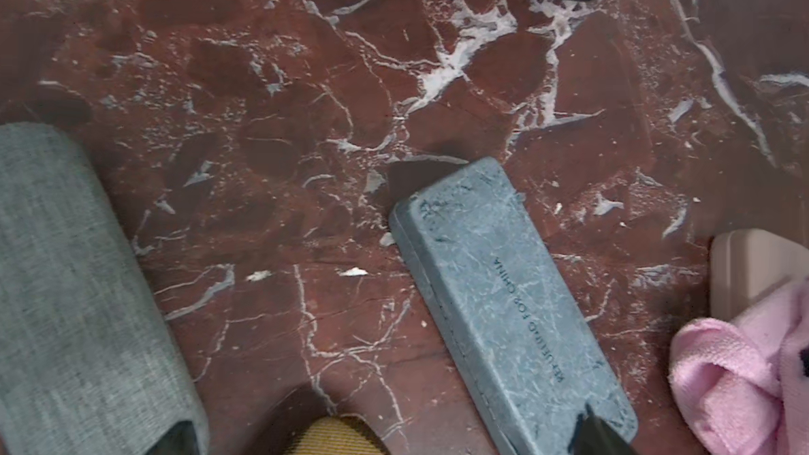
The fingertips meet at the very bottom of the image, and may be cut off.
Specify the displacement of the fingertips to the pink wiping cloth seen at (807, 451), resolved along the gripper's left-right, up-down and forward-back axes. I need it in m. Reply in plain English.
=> My fingers reach the pink wiping cloth once I move 0.223 m right, 0.142 m down and 0.092 m forward.
